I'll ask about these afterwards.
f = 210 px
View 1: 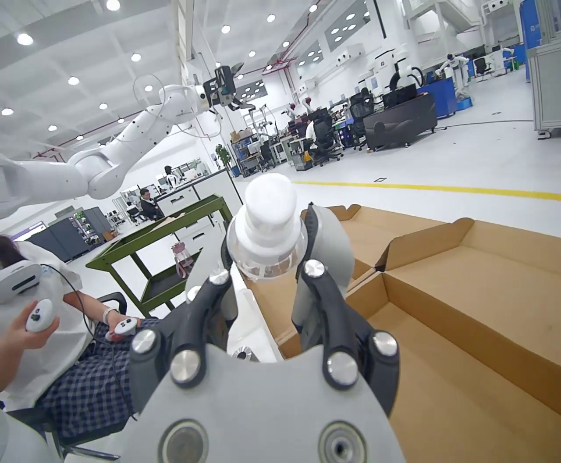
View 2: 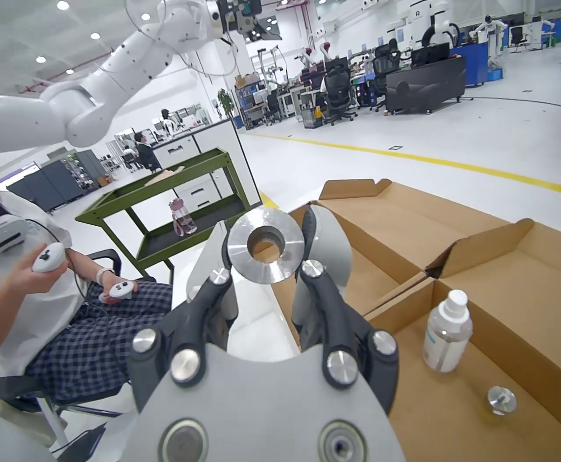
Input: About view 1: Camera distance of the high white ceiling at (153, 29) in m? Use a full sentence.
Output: The distance from the camera to the high white ceiling at (153, 29) comes out to 3.78 meters.
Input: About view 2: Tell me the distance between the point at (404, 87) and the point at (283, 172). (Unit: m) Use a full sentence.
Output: distance from the point at (404, 87) to the point at (283, 172) is roughly 2.25 meters
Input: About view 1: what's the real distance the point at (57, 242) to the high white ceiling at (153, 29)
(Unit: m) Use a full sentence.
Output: The 3D distance between the point at (57, 242) and the high white ceiling at (153, 29) comes to 5.41 meters.
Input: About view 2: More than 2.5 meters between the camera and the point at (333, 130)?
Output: yes
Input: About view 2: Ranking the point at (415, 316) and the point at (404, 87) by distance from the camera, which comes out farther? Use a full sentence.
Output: Of the point at (415, 316) and the point at (404, 87), the one farther from the camera is the point at (404, 87).
